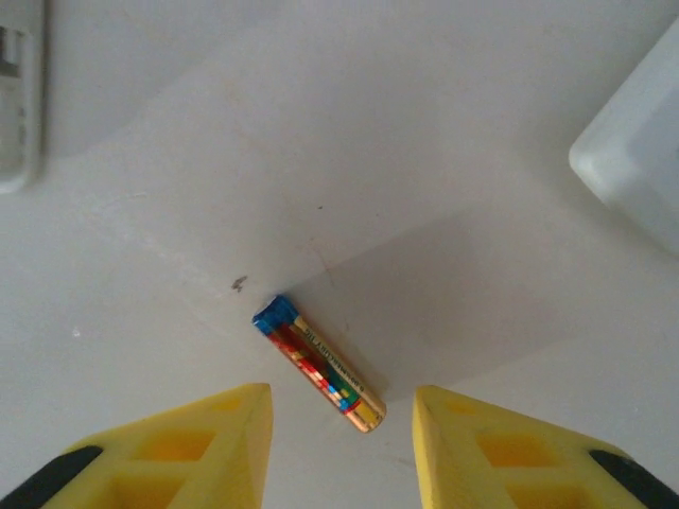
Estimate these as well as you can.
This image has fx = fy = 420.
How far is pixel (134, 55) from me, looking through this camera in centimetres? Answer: 9.0
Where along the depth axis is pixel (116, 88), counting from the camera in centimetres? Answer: 9.2
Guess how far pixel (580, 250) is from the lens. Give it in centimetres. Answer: 9.7
